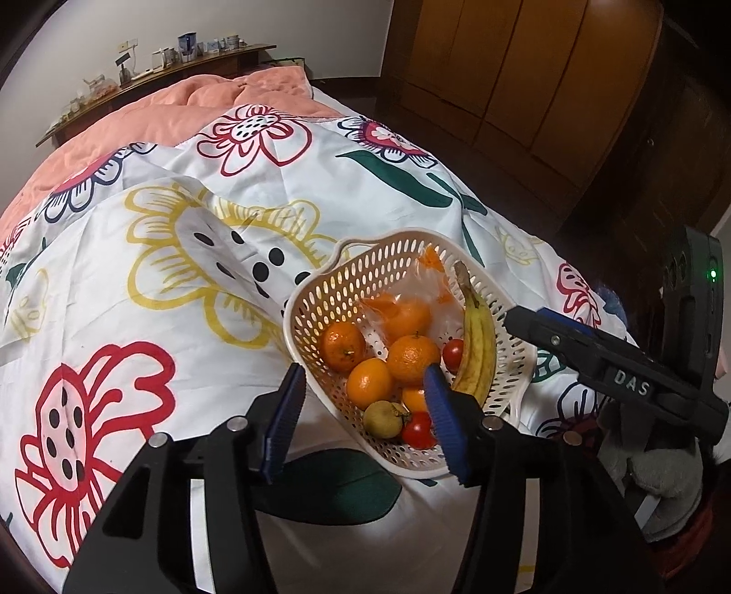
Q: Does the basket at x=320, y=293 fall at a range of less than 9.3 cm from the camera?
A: no
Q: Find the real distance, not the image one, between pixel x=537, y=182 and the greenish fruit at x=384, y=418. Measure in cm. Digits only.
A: 169.1
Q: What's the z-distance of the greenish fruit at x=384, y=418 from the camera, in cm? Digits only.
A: 17.9
